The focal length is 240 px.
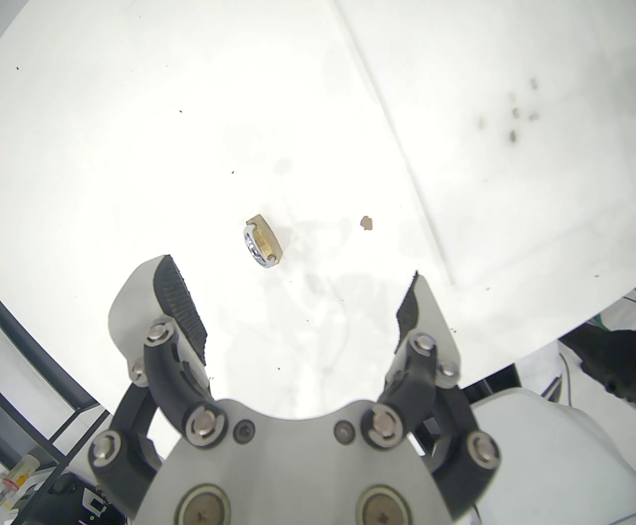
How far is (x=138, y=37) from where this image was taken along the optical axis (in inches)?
7.16

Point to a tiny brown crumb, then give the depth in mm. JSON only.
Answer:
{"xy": [366, 224], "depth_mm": 226}

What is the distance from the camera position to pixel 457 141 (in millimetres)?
200

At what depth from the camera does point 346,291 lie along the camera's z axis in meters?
0.25

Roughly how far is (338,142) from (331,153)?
0.42 inches

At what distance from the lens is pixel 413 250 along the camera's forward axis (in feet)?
0.76

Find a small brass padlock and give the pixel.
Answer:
(261,242)

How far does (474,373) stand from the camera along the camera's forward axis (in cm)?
27.8

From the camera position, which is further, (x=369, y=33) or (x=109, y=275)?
(x=109, y=275)

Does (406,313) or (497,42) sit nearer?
(406,313)

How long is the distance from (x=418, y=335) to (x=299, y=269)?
0.16 metres

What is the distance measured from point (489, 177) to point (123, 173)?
1.110 ft

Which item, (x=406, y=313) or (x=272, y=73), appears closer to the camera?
(x=406, y=313)

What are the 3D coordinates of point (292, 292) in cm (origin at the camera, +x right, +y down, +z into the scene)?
(-1.0, 2.8, 25.1)

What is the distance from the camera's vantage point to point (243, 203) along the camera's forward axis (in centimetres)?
22.4

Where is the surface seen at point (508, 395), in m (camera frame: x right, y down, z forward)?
(0.303, 0.192, 0.328)

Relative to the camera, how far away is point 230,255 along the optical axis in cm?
24.0

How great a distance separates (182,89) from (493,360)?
1.407ft

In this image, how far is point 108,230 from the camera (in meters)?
0.23
